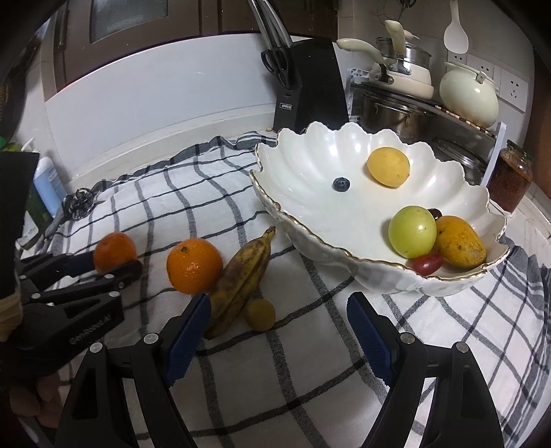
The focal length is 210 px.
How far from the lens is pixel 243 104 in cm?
41.2

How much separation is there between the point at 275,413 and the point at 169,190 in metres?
0.304

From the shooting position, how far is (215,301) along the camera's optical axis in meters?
0.136

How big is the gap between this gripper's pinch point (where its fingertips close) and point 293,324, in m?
0.035

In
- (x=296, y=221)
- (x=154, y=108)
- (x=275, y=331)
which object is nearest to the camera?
(x=296, y=221)

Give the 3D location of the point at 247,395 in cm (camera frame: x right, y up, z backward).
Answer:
(-2.1, -10.3, -11.0)

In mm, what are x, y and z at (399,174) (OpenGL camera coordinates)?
(155, 80, -234)

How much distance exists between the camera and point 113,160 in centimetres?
32.1

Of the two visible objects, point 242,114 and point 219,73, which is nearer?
point 219,73

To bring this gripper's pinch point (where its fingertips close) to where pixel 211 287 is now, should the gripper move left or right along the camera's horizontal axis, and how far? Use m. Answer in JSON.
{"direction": "left", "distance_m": 0.050}

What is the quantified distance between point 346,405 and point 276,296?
10.0 cm

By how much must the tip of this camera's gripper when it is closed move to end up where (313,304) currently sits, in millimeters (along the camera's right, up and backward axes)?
(26, -16, -29)

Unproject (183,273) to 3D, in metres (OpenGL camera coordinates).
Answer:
(-0.071, -0.028, -0.147)

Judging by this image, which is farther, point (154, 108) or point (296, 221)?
point (154, 108)

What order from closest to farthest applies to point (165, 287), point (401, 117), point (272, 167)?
point (165, 287)
point (272, 167)
point (401, 117)

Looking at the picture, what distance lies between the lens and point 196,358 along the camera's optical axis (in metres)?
0.126

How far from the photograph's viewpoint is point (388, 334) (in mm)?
74

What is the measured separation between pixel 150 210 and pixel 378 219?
0.947 ft

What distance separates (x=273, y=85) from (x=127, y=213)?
0.414m

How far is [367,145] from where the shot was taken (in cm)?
28.4

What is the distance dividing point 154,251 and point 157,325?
0.087 meters

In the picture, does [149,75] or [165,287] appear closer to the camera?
[165,287]

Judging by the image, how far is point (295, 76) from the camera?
31.7 centimetres

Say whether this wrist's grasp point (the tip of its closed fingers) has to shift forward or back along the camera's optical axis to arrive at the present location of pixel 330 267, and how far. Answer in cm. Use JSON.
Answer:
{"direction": "forward", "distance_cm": 5.4}

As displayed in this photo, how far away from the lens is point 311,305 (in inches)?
6.21

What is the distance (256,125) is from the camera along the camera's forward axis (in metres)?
0.444

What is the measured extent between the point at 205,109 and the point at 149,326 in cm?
42.5
